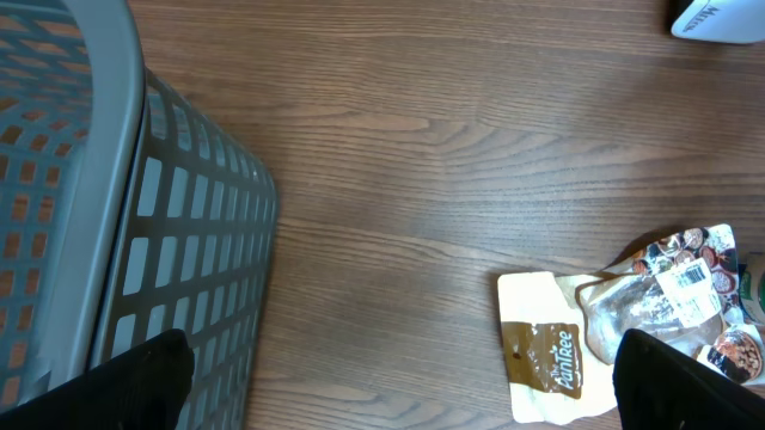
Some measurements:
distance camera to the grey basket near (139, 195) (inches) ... 6.4
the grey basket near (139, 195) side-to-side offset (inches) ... left: 4.1
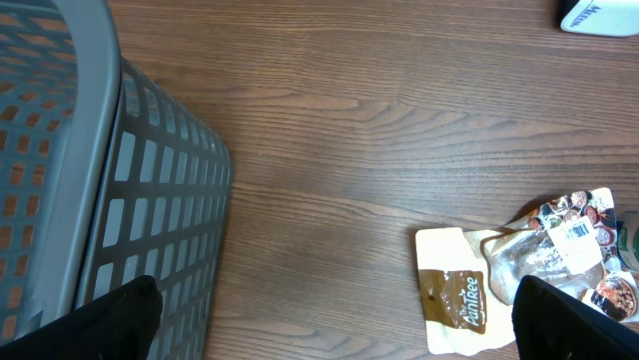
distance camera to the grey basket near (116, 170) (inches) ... 6.5
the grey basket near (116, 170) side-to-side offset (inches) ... left: 4.1
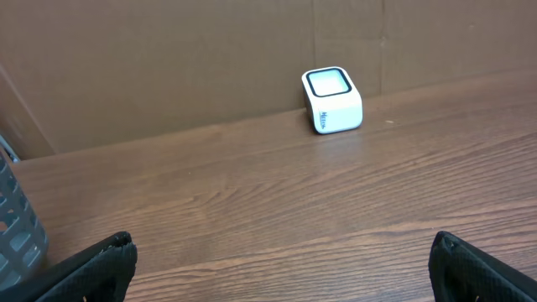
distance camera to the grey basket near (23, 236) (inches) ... 10.3
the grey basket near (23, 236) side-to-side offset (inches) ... left: 9.4
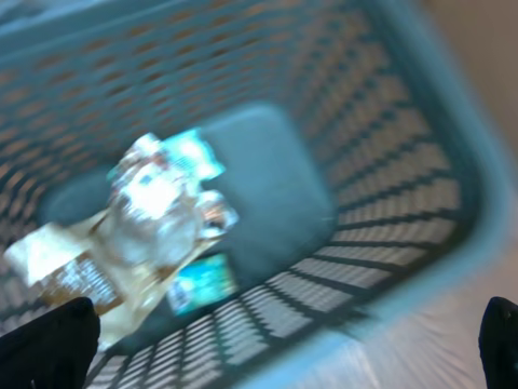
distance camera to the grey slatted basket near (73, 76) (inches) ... 11.1
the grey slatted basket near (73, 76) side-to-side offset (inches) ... left: 6.3
